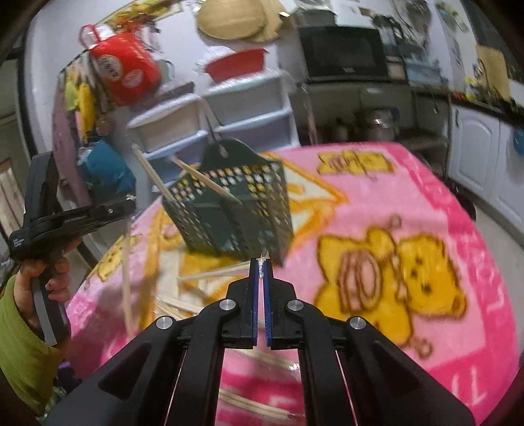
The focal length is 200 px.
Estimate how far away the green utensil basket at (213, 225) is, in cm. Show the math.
True size ≈ 17.1 cm
Opposite edges: (221, 255), (241, 142)
Size in the image = √((241 − 221)² + (255 − 142)²) = 115 px
Distance = focal length × true size / size in the image = 200 × 17.1 / 115 = 29.7 cm
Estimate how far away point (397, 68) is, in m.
0.636
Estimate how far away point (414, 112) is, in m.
1.102
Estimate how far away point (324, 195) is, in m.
0.380
